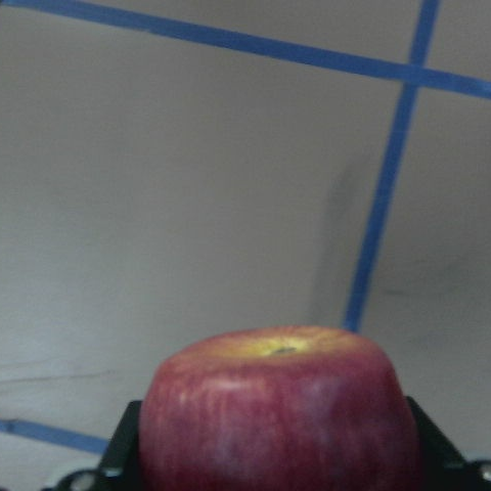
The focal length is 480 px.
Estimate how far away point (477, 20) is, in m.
0.26
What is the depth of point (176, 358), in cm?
15.3
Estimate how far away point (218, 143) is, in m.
0.27
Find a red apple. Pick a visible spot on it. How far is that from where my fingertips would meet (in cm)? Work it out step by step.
Where the fingertips would meet: pixel (268, 416), depth ≈ 16.0 cm
Red apple: pixel (298, 408), depth ≈ 11.9 cm
Ahead = object depth - fingertip depth = 11.9 - 16.0 = -4.1 cm
Right of the fingertips ≈ 0.4 cm
Down from the fingertips ≈ -1.7 cm
Straight-line distance = √(ahead² + right² + down²) = √((-4.1)² + 0.4² + (-1.7)²) = 4.5 cm
